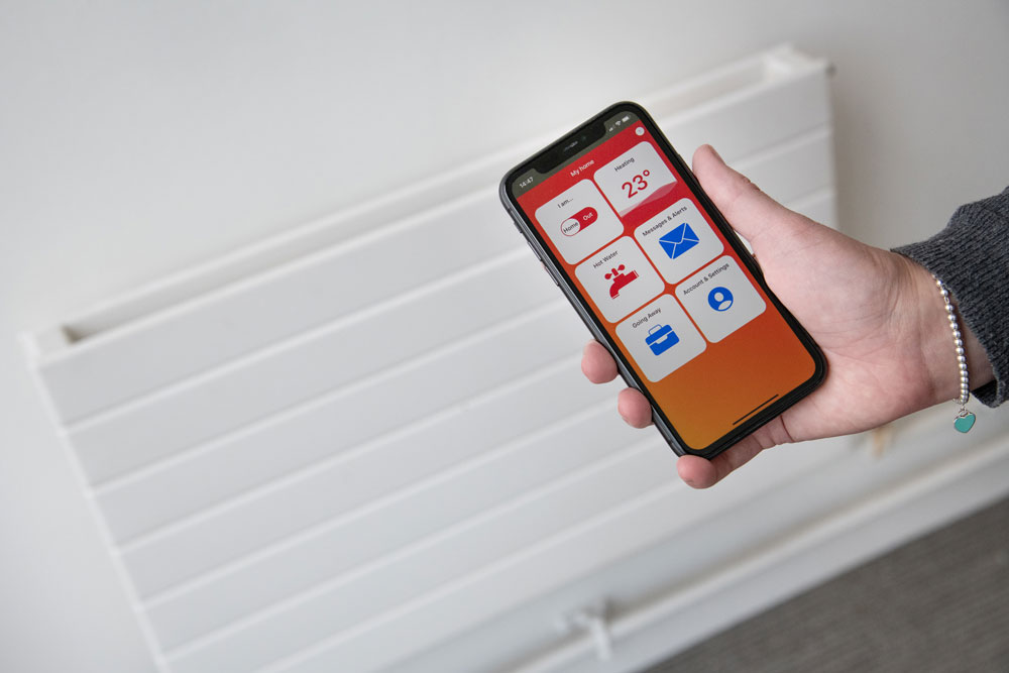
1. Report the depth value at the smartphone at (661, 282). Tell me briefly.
Roughly 56 centimetres from the viewpoint.
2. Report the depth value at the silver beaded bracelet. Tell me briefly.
Roughly 56 centimetres from the viewpoint.
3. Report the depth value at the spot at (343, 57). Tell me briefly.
Roughly 63 centimetres from the viewpoint.
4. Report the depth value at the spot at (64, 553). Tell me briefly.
Roughly 68 centimetres from the viewpoint.
